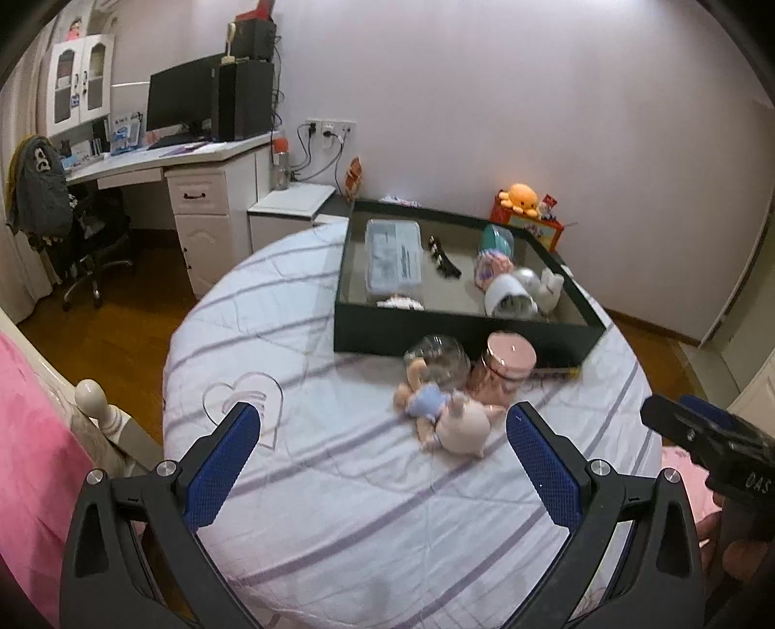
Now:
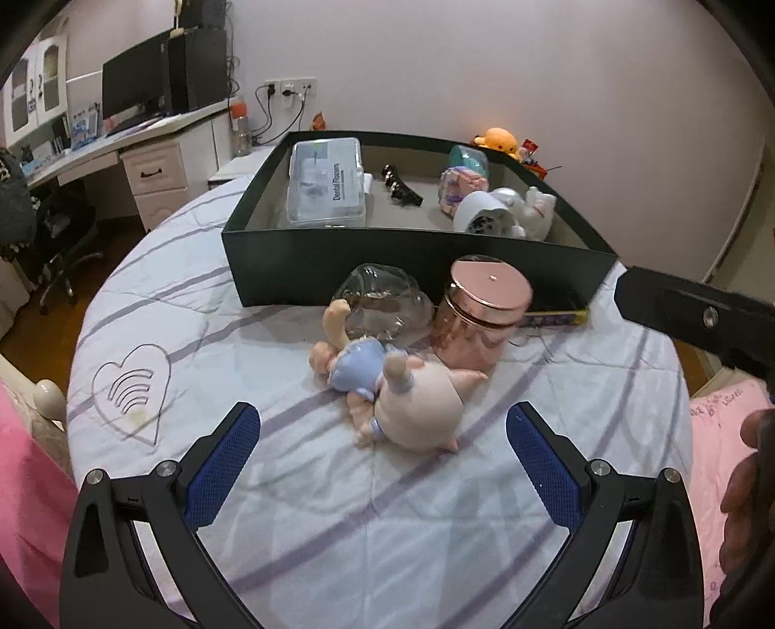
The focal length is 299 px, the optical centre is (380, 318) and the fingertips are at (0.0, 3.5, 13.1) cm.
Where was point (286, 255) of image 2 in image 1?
[378, 323]
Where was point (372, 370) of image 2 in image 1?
[435, 404]
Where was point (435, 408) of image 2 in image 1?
[474, 428]
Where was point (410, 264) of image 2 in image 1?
[460, 335]
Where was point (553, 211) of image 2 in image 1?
[561, 290]
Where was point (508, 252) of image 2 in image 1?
[525, 329]
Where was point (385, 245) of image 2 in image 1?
[445, 321]
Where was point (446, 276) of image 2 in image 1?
[483, 345]
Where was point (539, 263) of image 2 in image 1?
[546, 336]
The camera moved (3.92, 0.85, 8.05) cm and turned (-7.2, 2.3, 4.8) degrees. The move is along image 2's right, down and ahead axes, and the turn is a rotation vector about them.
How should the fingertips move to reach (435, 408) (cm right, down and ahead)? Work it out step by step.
Match in image 1: (474, 428)
Lens distortion: too large to triangulate
Estimated depth ~ 11.5 cm
Right of the camera ~ 2.2 cm
Down from the camera ~ 3.6 cm
From the fingertips = (right, down, depth) - fingertips = (2.2, 3.6, 11.5) - (0.0, 3.5, 13.1) = (2.2, 0.1, -1.6) cm
Between the fingers? maybe
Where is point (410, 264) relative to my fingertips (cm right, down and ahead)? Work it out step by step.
Match in image 1: (460, 335)
Lens distortion: too large to triangulate
Estimated depth ~ 16.5 cm
Right of the camera = (x - centre x) * depth / focal length = (410 - 380) * 16.5 / 299 = 1.7 cm
Down from the camera = (y - centre y) * depth / focal length = (264 - 318) * 16.5 / 299 = -3.0 cm
From the fingertips = (right, down, depth) - fingertips = (1.7, -3.0, 16.5) - (0.0, 3.5, 13.1) = (1.7, -6.5, 3.4) cm
Between the fingers? no
